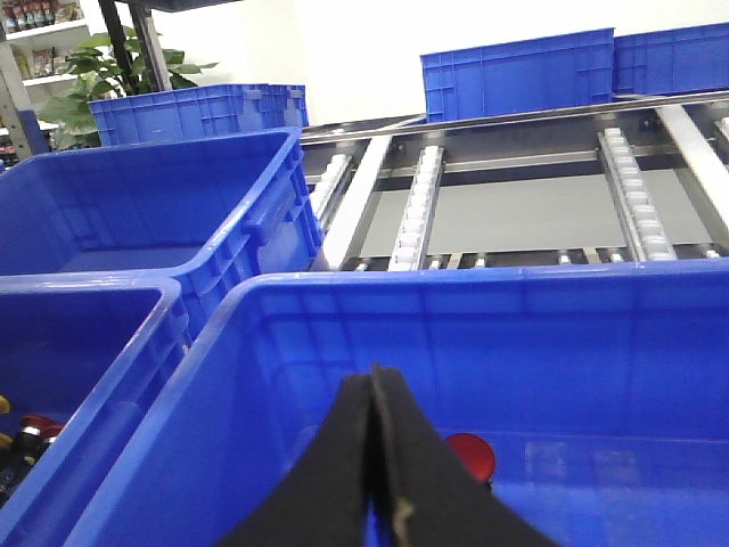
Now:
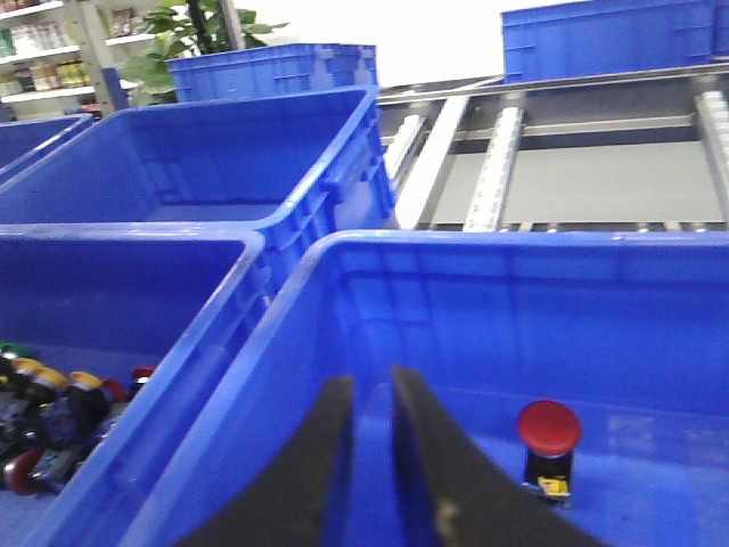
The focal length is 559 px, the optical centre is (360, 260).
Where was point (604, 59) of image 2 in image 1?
[517, 99]
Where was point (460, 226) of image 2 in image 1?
[387, 260]
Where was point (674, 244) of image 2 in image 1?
[568, 277]
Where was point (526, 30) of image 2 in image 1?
[445, 72]
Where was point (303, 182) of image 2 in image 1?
[224, 226]
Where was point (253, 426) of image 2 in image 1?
[166, 483]
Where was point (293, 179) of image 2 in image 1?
[219, 220]
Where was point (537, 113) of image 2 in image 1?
[456, 151]
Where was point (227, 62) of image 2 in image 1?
[152, 103]
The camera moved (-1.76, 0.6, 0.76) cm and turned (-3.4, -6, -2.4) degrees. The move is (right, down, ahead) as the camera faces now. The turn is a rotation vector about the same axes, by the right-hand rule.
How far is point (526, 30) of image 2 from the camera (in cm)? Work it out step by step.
In image 1: (445, 72)
Lens distortion: small
Without the rotation = (445, 72) rotated by (3.4, 6, 2.4) degrees = (518, 35)
Shift in x = 518 - 526 = -8 px, too small to triangulate
Depth by eye ≈ 127.3 cm
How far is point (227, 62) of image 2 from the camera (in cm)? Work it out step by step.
In image 1: (152, 103)
Lens distortion: small
Without the rotation = (152, 103) rotated by (3.4, 6, 2.4) degrees = (220, 65)
Shift in x = 220 - 227 = -7 px, too small to triangulate
Depth by eye ≈ 149.5 cm
